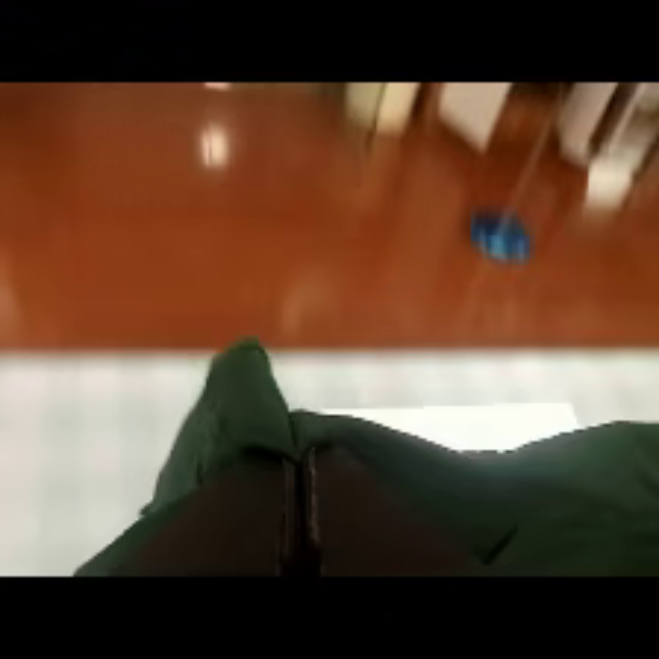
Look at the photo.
### What's farther from the viewpoint: the surface at <342, 401> or the surface at <19, 504>?
It's the surface at <342, 401>.

